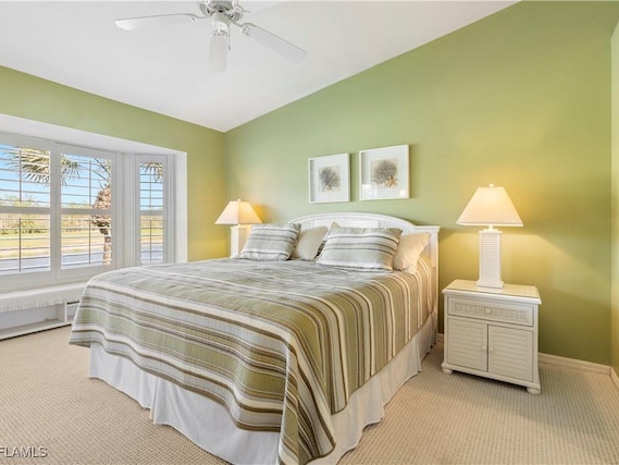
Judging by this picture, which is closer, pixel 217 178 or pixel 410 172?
pixel 410 172

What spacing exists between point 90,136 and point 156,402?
321 cm

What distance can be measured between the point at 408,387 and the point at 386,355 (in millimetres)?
557

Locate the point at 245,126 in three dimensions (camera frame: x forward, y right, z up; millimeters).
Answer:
(4736, -920, 1520)

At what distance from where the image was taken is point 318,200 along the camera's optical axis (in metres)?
3.96

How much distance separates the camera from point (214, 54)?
2156 millimetres

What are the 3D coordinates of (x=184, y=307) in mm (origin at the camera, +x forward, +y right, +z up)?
(1781, -671, -404)

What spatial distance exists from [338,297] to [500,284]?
1.55 m

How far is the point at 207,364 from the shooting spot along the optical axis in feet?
5.34

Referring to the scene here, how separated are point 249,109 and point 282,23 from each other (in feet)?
5.55

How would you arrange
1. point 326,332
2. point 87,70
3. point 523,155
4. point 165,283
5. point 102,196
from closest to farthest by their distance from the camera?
1. point 326,332
2. point 165,283
3. point 523,155
4. point 87,70
5. point 102,196

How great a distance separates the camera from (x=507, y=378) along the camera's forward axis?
7.46 ft

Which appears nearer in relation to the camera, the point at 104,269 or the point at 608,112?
the point at 608,112

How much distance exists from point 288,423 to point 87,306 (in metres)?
1.90

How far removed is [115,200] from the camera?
4.51 meters

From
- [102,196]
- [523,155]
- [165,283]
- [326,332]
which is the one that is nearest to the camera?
[326,332]

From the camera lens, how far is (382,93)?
11.3 feet

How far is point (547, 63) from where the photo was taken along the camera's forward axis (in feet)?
8.50

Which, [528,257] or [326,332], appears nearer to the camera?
[326,332]

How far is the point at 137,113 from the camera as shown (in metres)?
4.04

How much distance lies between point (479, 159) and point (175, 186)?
12.9 ft

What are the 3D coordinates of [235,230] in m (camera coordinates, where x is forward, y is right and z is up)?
(4.45, -1.00, 0.03)

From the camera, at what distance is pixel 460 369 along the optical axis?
2.47 metres
